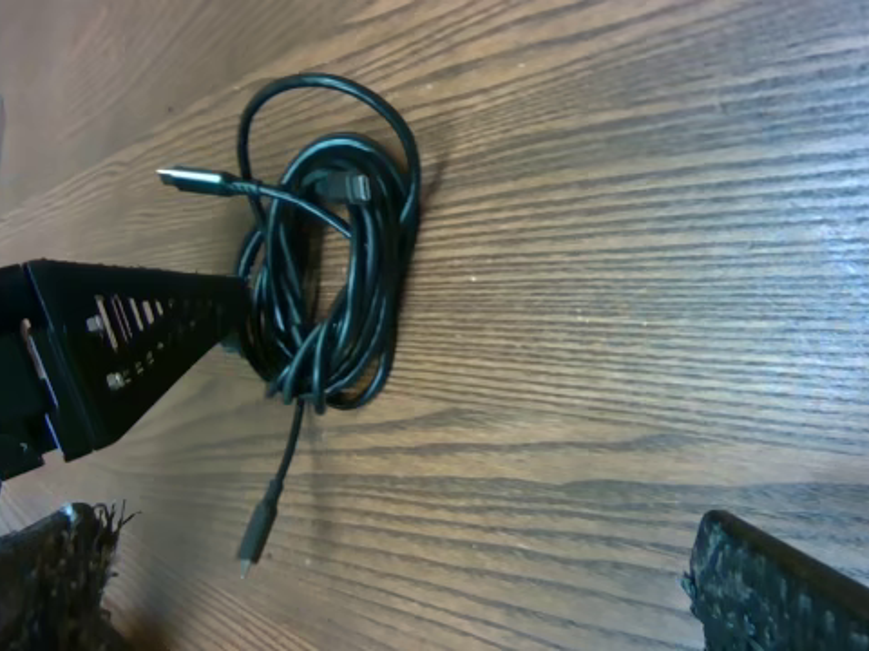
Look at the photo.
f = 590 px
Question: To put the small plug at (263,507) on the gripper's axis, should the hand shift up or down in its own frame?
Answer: down

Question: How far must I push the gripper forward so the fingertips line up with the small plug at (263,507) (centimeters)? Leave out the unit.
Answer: 14.1

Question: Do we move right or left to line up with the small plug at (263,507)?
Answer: left

